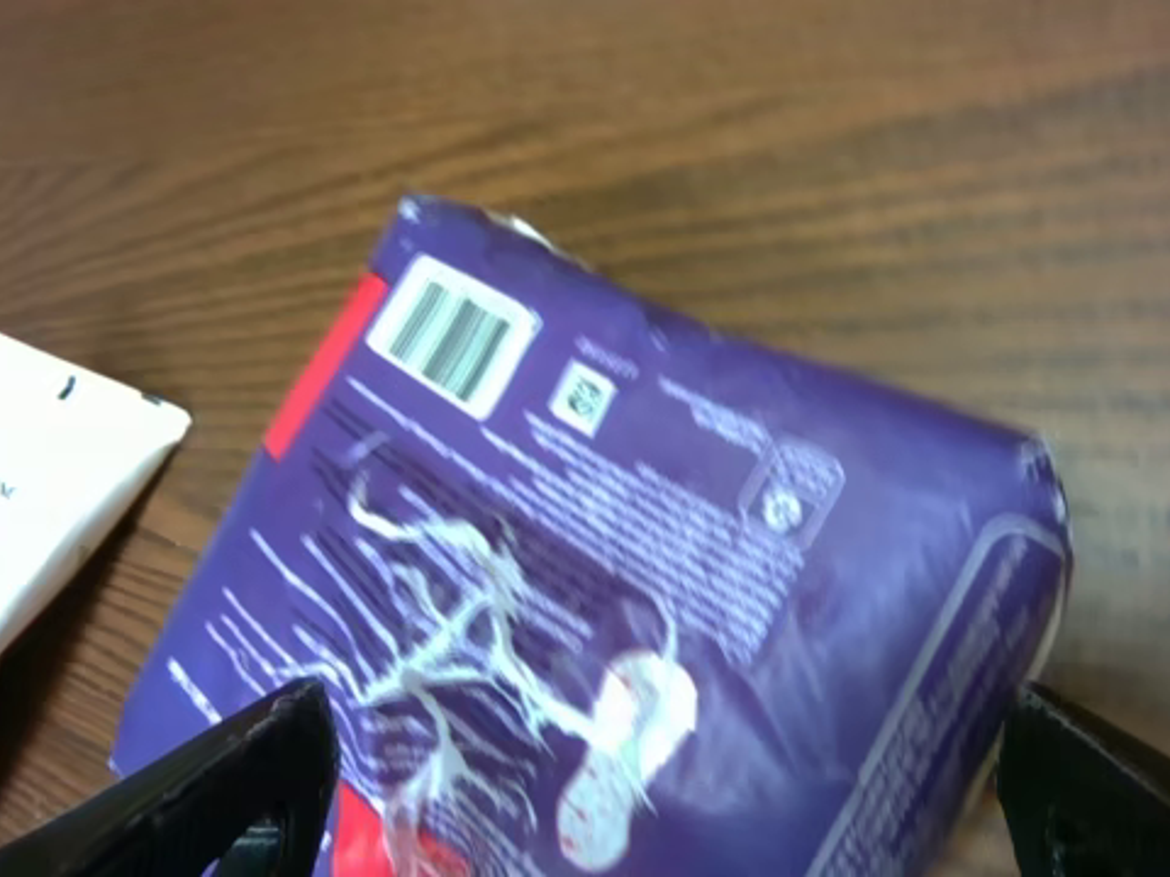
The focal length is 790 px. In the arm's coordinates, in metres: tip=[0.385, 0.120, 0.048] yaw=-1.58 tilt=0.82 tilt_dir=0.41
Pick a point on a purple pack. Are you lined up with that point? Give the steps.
Purple pack: at (652, 568)
Spot straight below the gripper: (673, 723)
Offset right in the image: about -0.003 m
Offset up in the image: about 0.020 m
Image right, in the arm's axes = (cos(yaw), sin(yaw)) = (cos(-1.58), sin(-1.58)) = (-0.009, -1.000)
Image up, in the arm's axes = (-sin(yaw), cos(yaw)) = (1.000, -0.009)
Move = offset right * image right + offset up * image up = -0.003 * (-0.009, -1.000) + 0.020 * (1.000, -0.009) = (0.020, 0.003) m
Goal = tip + move = (0.385, 0.120) + (0.020, 0.003) = (0.405, 0.123) m
Distance to move = sqrt(0.020^2 + 0.003^2) = 0.02022 m
Lined up (within 0.02 m)? 0.02022 >= 0.02, so no
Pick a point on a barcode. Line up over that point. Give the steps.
Barcode: at (452, 332)
Spot straight below the gripper: (673, 723)
Offset right in the image: about -0.041 m
Offset up in the image: about 0.061 m
Image right, in the arm's axes = (cos(yaw), sin(yaw)) = (cos(-1.58), sin(-1.58)) = (-0.009, -1.000)
Image up, in the arm's axes = (-sin(yaw), cos(yaw)) = (1.000, -0.009)
Move = offset right * image right + offset up * image up = -0.041 * (-0.009, -1.000) + 0.061 * (1.000, -0.009) = (0.061, 0.040) m
Goal = tip + move = (0.385, 0.120) + (0.061, 0.040) = (0.446, 0.160) m
Distance to move = sqrt(0.061^2 + 0.040^2) = 0.073 m
Lined up already (within 0.02 m)? 0.073 >= 0.02, so no
